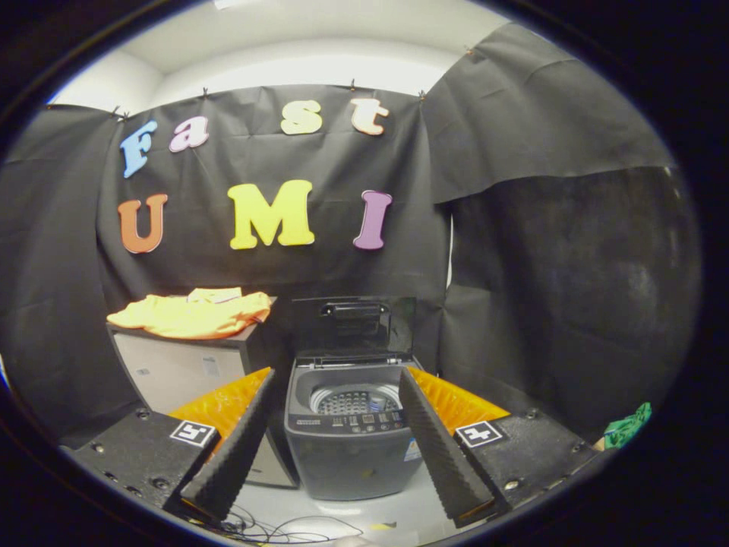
**What's the spatial distance between the orange-yellow garment at (192, 314) and the steel drum at (357, 399)? Roughly is fine.**
Around 57 cm.

**For this image, determine the depth of the cabinet at (184, 368). Roughly is fine.**
Around 35 cm.

**I'd like to know which is nearer the camera: the spot at pixel (323, 120) or the spot at pixel (490, 165).**
The spot at pixel (490, 165).

**The steel drum at (357, 399) is how far from the camera? Roughly is fine.**
Around 69 cm.

**Could you estimate how far the small grey top-loading washing machine at (348, 429) is from the camera? Roughly is fine.**
Around 43 cm.

**Can you tell me whether the spot at pixel (153, 251) or the orange-yellow garment at (192, 314) is closer to the camera?**
The orange-yellow garment at (192, 314).

